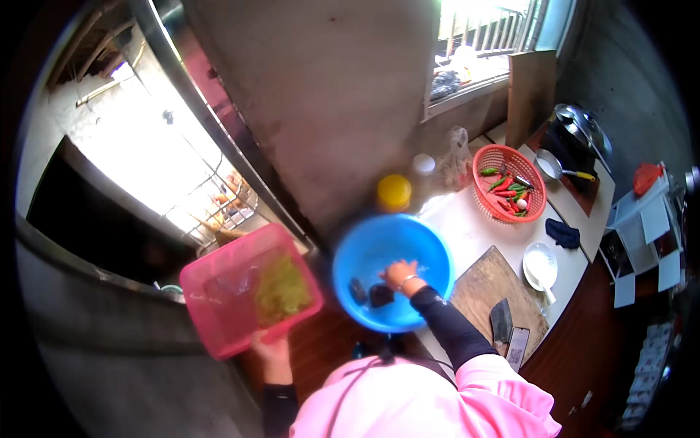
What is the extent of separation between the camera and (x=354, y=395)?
0.798 feet

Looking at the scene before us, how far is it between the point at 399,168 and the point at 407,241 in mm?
224

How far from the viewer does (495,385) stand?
16.7cm

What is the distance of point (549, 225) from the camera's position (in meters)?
0.665

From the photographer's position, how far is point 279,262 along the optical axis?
0.516 meters

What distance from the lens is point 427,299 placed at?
0.427 m

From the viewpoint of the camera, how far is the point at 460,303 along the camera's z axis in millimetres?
581

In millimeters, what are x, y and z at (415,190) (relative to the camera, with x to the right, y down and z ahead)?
(173, -105, 687)

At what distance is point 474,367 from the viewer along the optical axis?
0.786ft

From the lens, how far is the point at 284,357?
1.262 feet

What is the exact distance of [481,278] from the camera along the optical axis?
1.958 feet

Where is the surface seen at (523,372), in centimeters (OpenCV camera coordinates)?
(113.3, 103.0, 97.0)

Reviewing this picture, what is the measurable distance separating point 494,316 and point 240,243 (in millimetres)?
734

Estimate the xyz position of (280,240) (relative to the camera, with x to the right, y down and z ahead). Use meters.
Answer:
(-0.195, 0.040, 0.522)

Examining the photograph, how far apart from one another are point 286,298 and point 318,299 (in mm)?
74

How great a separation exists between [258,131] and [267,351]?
0.403 metres

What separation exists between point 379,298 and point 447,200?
0.412 metres

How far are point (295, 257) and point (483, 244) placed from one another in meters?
0.614
